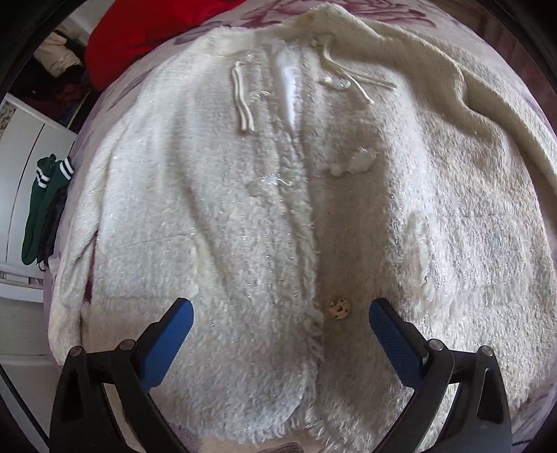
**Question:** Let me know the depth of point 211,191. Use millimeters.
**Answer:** Roughly 169 mm from the viewpoint.

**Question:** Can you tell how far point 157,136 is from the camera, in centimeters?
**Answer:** It's about 20.6 cm away.

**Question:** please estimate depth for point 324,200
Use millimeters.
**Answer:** 146 mm, roughly.

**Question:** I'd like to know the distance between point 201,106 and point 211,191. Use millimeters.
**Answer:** Approximately 122 mm.

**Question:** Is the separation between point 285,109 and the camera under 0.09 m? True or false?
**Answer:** False

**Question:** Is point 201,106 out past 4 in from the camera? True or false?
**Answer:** True

